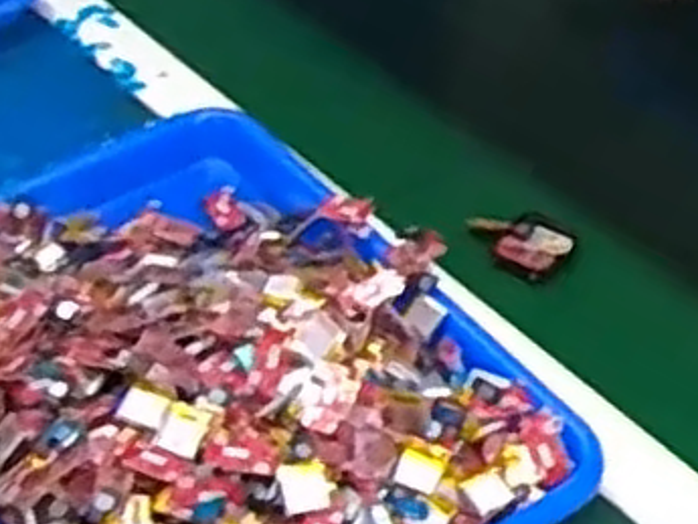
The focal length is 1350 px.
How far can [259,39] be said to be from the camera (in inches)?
39.83

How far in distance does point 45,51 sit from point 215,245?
22.1 cm

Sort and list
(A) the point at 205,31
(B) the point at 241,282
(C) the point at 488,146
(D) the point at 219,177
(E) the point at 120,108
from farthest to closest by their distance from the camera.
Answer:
(C) the point at 488,146
(A) the point at 205,31
(E) the point at 120,108
(D) the point at 219,177
(B) the point at 241,282

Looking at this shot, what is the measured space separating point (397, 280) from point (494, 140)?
490mm

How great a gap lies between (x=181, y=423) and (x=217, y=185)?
8.63 inches

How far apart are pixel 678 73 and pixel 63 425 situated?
68.1cm

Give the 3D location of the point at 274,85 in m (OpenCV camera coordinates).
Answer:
(-0.057, -0.133, 1.030)

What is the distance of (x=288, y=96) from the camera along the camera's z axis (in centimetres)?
103.8

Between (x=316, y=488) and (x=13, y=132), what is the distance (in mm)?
345

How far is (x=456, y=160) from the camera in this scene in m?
1.095

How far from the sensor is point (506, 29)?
1.061m

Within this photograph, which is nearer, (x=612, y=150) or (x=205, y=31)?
(x=205, y=31)

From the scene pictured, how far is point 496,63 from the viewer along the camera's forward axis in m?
1.071

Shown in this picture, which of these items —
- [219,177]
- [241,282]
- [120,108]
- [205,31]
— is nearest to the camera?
[241,282]

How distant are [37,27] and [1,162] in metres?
0.114

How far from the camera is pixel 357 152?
1.071 meters

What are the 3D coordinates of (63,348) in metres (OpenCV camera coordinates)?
(-0.128, 0.039, 0.603)

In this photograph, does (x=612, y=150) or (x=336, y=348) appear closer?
(x=336, y=348)

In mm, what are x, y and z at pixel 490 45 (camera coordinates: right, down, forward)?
(111, -169, 1064)

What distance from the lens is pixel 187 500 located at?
0.544m

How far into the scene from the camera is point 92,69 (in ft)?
2.735

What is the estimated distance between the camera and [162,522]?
0.548m

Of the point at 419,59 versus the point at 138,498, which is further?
the point at 419,59
